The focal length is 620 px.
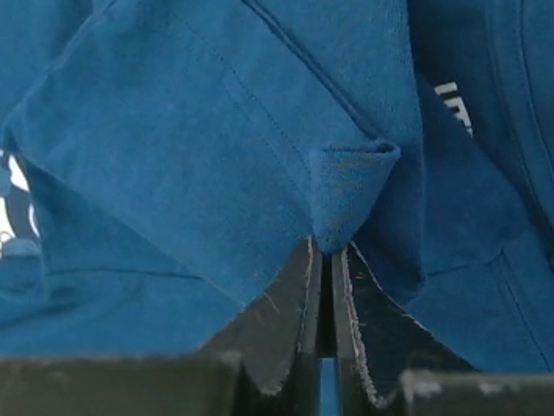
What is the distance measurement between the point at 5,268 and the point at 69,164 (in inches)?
4.59

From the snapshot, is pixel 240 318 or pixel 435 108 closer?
pixel 240 318

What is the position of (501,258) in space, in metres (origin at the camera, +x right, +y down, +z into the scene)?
(0.070, 0.016, 0.188)

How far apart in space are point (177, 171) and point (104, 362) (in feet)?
0.557

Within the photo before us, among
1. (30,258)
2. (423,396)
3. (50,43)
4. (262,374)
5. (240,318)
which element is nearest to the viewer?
(423,396)

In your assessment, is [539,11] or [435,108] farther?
[435,108]

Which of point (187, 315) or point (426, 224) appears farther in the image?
point (187, 315)

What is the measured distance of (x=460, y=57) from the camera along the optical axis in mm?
177

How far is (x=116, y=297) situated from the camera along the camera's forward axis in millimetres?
283

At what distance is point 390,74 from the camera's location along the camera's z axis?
0.163 metres

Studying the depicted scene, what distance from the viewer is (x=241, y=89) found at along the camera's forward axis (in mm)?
190

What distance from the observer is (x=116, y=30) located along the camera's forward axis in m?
0.211

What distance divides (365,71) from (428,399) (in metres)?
0.143

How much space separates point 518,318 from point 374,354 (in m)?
0.126

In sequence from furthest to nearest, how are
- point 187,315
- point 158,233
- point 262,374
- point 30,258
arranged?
point 30,258 → point 187,315 → point 158,233 → point 262,374

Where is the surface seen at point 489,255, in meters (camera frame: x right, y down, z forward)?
(0.067, 0.015, 0.189)

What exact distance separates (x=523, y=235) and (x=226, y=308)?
0.126m

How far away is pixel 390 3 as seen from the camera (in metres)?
0.162

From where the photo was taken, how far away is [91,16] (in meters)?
0.219

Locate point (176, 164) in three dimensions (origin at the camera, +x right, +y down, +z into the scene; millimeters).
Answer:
(-32, -14, 203)

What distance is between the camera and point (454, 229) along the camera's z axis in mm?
190

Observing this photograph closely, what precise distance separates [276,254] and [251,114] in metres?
0.043

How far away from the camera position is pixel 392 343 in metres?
0.084
